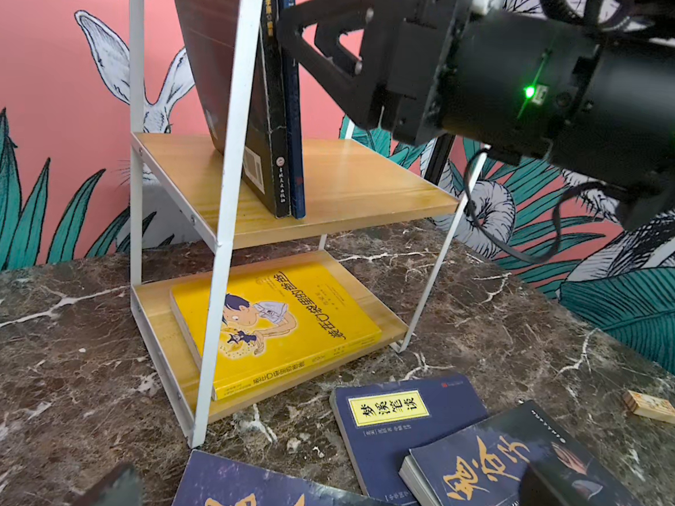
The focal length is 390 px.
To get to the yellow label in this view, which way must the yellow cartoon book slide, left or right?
right
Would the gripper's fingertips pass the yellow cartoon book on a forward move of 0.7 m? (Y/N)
Y
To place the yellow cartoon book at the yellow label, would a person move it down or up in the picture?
down
